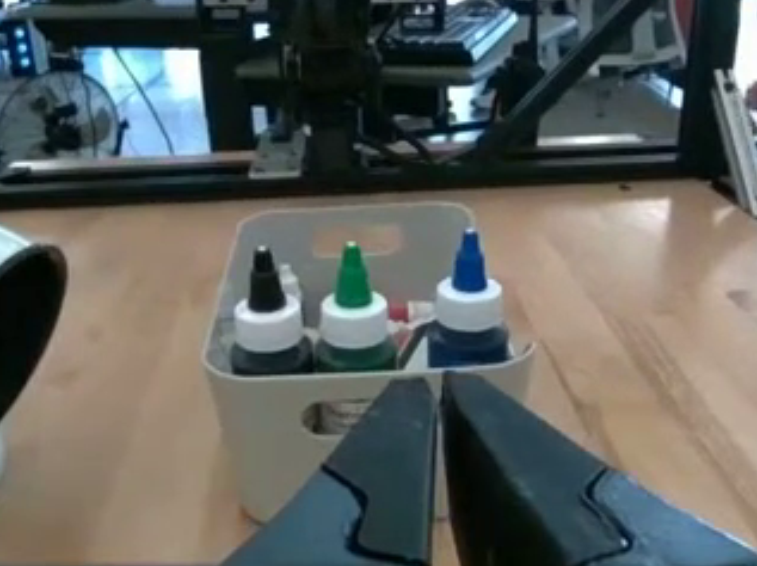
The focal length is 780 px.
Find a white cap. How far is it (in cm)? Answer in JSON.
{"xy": [471, 311], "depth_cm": 31.7}
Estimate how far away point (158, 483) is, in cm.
36.2
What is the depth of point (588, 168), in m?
0.72
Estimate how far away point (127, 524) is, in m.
0.34
